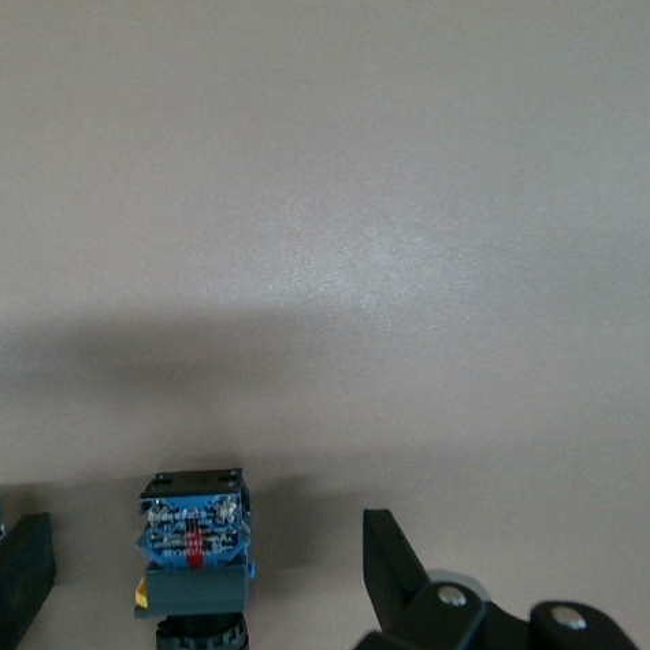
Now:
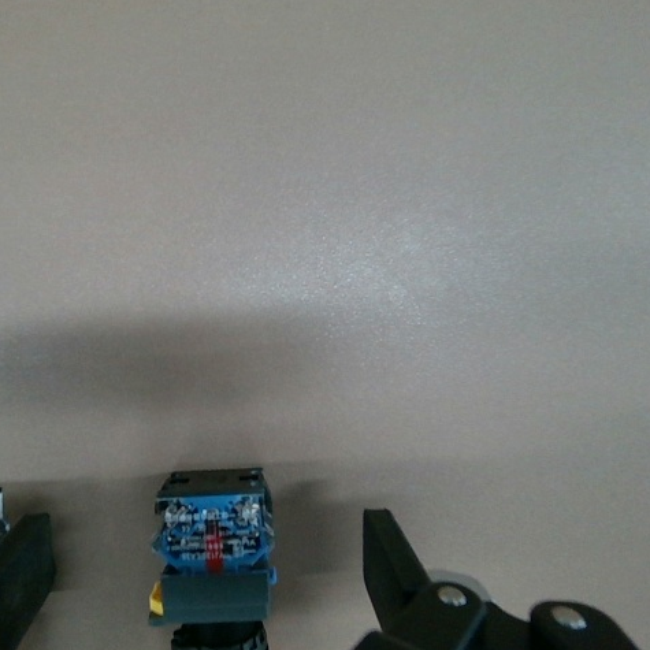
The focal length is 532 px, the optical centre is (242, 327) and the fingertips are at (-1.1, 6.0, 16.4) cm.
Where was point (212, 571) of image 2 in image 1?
[193, 566]
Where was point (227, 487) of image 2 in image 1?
[206, 488]
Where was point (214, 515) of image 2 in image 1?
[194, 514]
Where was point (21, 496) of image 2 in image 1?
[15, 497]
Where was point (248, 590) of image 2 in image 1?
[227, 584]
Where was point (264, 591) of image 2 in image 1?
[242, 585]
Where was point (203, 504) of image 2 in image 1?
[183, 504]
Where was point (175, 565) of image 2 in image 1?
[158, 562]
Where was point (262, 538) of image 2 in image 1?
[239, 535]
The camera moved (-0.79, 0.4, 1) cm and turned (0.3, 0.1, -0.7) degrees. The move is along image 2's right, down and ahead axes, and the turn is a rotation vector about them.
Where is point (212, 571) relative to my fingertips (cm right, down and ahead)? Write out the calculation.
Match in image 1: (193, 566)
Lens distortion: small
With the camera's turn undone = (193, 566) rotated by (-0.3, -0.1, 0.7) degrees = (189, 569)
Shift in x = 189 - 212 = -23 px
Pixels from centre = 189 - 242 = -53 px
Depth = (focal length × move right - pixels from centre × move ahead) / shift = (532 × (-0.79) - (-53) × 1) / (-23) = (-420.28 - (-53)) / (-23) = -367.28 / (-23) = 16.0 cm
Right of the camera = (x - centre x) × depth / focal length = (212 - 242) × 16.0 / 532 = -0.9 cm
Down from the camera = (y - centre y) × depth / focal length = (571 - 327) × 16.0 / 532 = 7.3 cm
Offset = (right, down, depth) - fingertips = (-0.9, 7.3, 16.0) - (-1.1, 6.0, 16.4) = (0.2, 1.3, -0.4) cm
If I closed now, would that point be between the fingertips? maybe
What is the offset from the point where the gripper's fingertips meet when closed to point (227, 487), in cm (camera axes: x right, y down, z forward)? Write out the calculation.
Match in image 1: (206, 488)
Lens distortion: small
With the camera's turn undone = (206, 488) rotated by (-0.3, -0.1, 0.7) degrees = (203, 491)
Shift in x = 203 - 227 = -24 px
Pixels from centre = 203 - 242 = -39 px
Depth = (focal length × move right - pixels from centre × move ahead) / shift = (532 × (-0.79) - (-39) × 1) / (-24) = (-420.28 - (-39)) / (-24) = -381.28 / (-24) = 15.9 cm
Right of the camera = (x - centre x) × depth / focal length = (227 - 242) × 15.9 / 532 = -0.4 cm
Down from the camera = (y - centre y) × depth / focal length = (487 - 327) × 15.9 / 532 = 4.8 cm
Offset = (right, down, depth) - fingertips = (-0.4, 4.8, 15.9) - (-1.1, 6.0, 16.4) = (0.7, -1.2, -0.5) cm
If I closed now, would that point be between the fingertips? maybe
